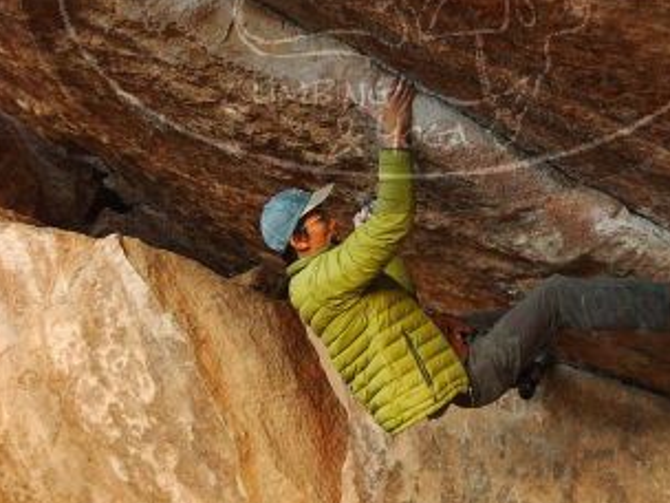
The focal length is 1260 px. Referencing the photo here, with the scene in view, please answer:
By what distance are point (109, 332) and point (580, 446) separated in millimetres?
2229

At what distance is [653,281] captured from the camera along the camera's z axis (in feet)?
15.5

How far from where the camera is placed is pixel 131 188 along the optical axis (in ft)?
22.6

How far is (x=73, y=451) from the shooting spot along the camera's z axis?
6.06 m

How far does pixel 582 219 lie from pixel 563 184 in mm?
158

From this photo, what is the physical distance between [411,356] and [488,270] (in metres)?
0.78

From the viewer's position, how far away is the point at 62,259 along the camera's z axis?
6.09 m

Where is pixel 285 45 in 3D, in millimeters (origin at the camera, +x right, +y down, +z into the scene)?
(-186, -783, 4776)

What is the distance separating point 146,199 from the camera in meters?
6.79

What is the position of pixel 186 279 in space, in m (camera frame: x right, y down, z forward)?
(-0.70, 0.13, 6.05)

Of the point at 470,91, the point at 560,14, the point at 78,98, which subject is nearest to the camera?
the point at 560,14

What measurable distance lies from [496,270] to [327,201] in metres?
0.76

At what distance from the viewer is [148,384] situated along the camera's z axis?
589cm

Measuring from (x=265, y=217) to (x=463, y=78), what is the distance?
3.05 ft

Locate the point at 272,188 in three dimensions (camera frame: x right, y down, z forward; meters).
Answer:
(-0.27, -0.27, 5.48)

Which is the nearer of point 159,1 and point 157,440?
point 159,1

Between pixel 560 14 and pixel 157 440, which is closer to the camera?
pixel 560 14

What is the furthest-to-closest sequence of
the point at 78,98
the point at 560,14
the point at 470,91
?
1. the point at 78,98
2. the point at 470,91
3. the point at 560,14

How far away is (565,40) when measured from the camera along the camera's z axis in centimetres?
396

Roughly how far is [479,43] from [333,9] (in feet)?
1.90

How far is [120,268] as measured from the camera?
5932 mm

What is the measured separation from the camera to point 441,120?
470 cm
